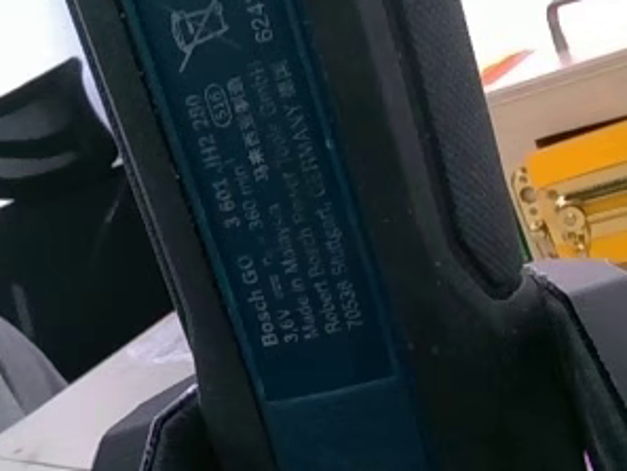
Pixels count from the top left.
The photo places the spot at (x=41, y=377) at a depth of 0.940 metres.
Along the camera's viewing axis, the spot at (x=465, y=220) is 0.070 metres out.
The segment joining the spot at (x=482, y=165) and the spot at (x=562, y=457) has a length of 0.028 metres.
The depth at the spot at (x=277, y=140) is 0.066 metres.
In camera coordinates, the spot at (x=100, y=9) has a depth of 0.068 metres.
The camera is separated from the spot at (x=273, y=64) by 0.065 metres.
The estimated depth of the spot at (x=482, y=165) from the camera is 0.073 metres.
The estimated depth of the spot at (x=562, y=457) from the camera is 0.075 metres.
